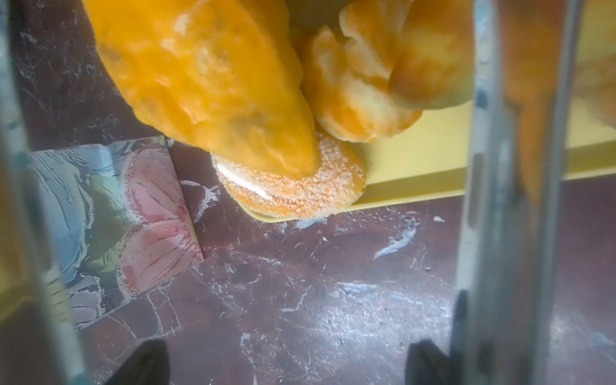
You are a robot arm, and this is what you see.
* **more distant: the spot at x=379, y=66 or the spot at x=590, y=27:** the spot at x=379, y=66
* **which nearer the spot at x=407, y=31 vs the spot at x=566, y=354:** the spot at x=407, y=31
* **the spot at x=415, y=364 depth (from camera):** 9.6 centimetres
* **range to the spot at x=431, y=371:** 8.7 centimetres
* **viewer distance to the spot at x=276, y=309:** 27.5 centimetres
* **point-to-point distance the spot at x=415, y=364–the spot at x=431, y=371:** 0.9 centimetres
